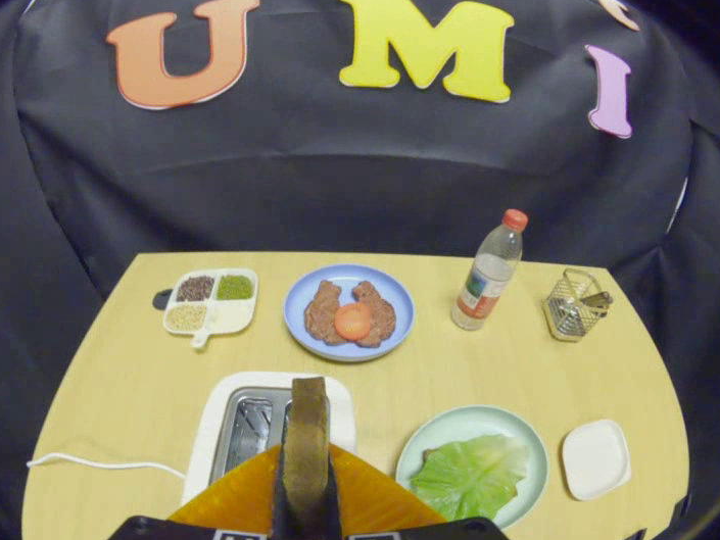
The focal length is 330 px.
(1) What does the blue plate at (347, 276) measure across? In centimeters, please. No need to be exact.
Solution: Around 21 cm across.
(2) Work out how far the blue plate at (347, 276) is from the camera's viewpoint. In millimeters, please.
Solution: Estimated at 579 mm.
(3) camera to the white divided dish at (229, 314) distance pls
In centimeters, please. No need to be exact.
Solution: About 52 cm from the camera.
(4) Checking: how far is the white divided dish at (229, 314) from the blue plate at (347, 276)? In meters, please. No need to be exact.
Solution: It comes to 0.22 m.
